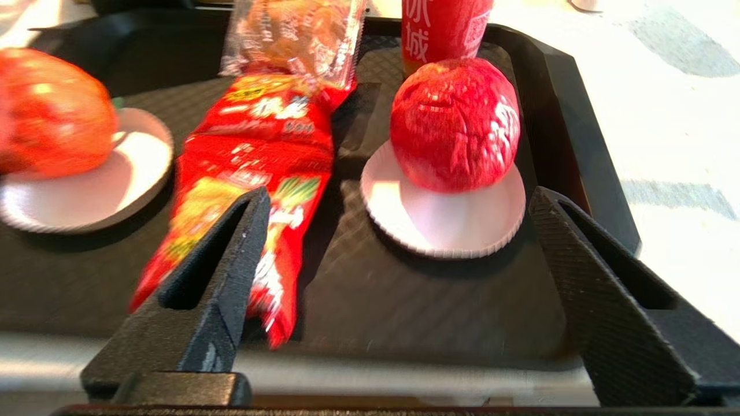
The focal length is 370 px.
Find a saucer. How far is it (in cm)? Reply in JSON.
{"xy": [442, 222], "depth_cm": 24.5}
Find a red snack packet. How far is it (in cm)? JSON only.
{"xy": [255, 168], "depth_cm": 22.4}
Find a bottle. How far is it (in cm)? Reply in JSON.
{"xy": [445, 29], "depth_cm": 25.5}
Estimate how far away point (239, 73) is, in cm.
28.7
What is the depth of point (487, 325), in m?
0.22
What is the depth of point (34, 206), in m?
0.23
